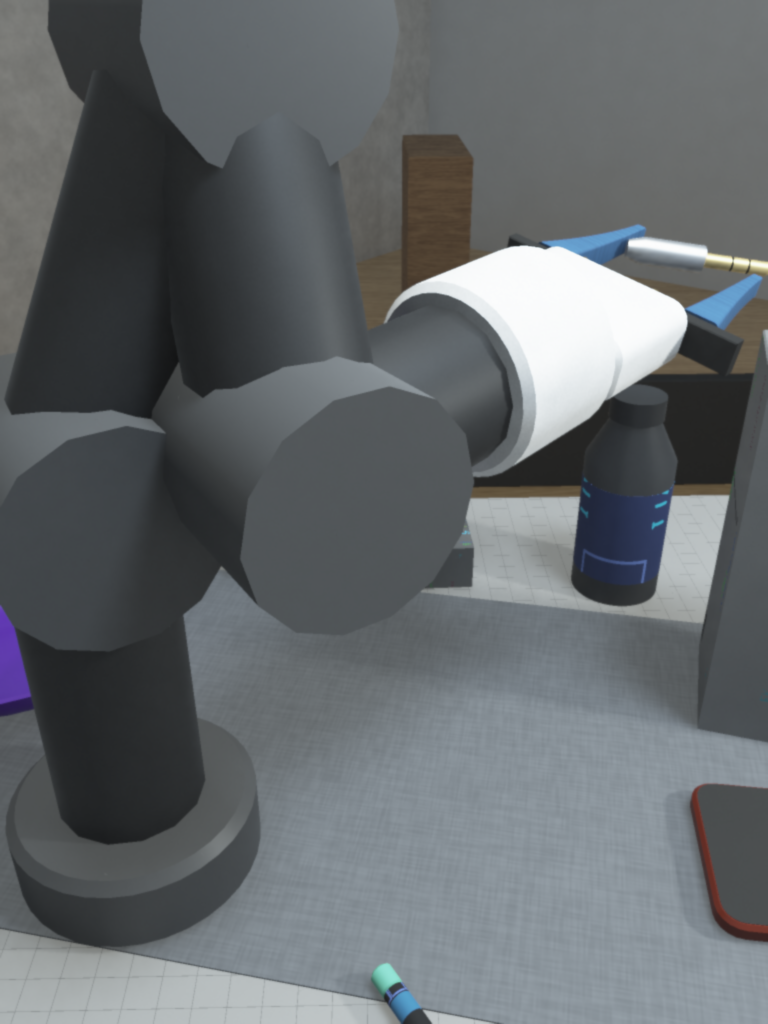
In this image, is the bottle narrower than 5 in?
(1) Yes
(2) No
1
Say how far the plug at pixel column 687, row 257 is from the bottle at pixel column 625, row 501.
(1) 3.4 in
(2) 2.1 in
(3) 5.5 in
3
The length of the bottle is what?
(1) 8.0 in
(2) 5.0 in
2
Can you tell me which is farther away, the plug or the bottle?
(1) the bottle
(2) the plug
1
